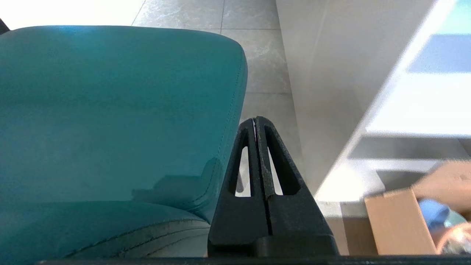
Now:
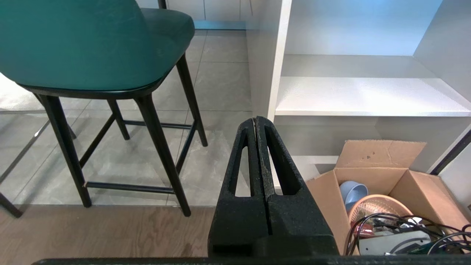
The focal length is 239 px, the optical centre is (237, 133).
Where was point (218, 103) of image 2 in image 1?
[248, 83]
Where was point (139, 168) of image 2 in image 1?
hidden
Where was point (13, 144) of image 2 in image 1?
hidden
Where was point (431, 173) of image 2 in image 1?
out of view
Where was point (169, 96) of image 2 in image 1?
hidden
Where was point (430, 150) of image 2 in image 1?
out of view
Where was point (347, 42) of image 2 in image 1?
out of view
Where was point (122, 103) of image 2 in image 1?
hidden
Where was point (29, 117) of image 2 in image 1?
hidden
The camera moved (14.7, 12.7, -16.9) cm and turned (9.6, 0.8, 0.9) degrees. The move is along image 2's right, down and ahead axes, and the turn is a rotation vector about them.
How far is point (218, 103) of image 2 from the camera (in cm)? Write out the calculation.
Match in image 1: (248, 83)
Lens distortion: small
Corrected for the turn = (248, 83) rotated by (-9.6, -0.8, -0.9) degrees = (244, 124)
Shift in x = 244 − 218 = 26 px
Pixels from centre = 244 − 237 = 7 px
Depth = (focal length × move right − pixels from centre × move ahead) ÷ shift = (239 × 14.7 − 7 × (-16.9)) ÷ 26 = (3513.3 − (-118.3)) ÷ 26 = 3631.6 ÷ 26 = 139.7 cm
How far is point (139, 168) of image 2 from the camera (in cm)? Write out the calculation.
Match in image 1: hidden, so can't triangulate
Depth by eye ≈ 106.5 cm
